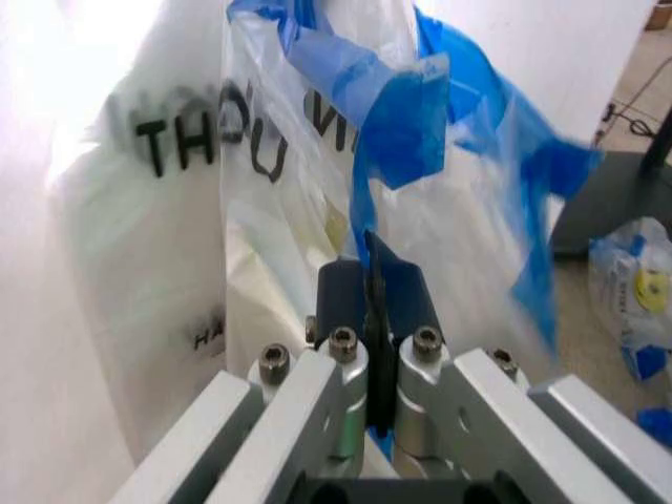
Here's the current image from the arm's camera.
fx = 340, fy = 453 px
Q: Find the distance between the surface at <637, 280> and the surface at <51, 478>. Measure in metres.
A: Looks like 0.979 metres.
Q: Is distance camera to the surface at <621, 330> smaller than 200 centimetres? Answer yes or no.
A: Yes.
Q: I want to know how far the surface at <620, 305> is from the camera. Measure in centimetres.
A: 73.2 centimetres, roughly.
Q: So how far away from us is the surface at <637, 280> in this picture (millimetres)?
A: I'd estimate 695 millimetres.
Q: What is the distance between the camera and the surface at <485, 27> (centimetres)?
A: Around 34.5 centimetres.
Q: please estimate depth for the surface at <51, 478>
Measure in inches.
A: About 13.1 inches from the camera.
